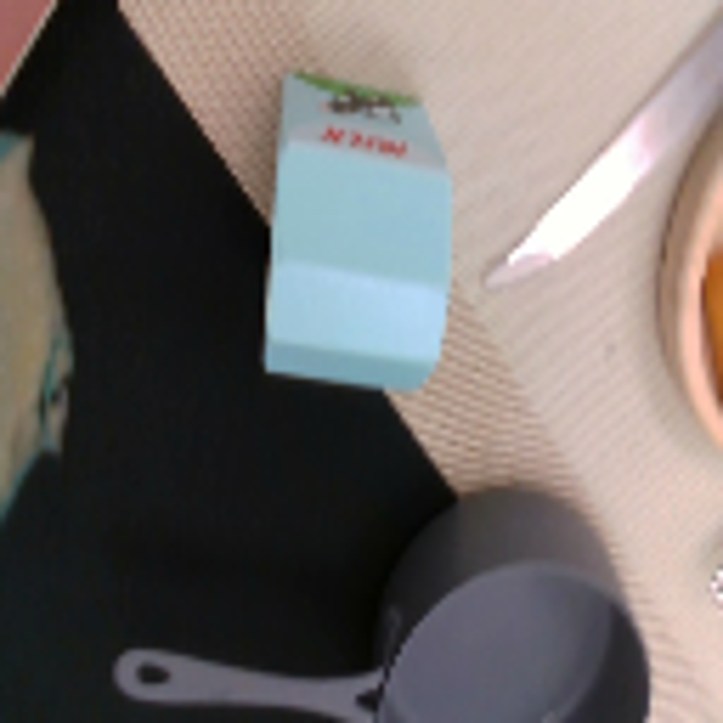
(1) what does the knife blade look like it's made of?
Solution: shiny metal
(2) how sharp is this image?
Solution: a bit blurry, low-res
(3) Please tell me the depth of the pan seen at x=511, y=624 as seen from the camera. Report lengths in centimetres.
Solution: The pan seen at x=511, y=624 sits about 30.8 cm away.
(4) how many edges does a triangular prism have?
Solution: nine
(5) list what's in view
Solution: A light blue milk carton, a gray pot with a handle, a blade, part of a round pinkish bowl with something orange in it, and a few cut-off items at the edges, on a black and beige woven surface.
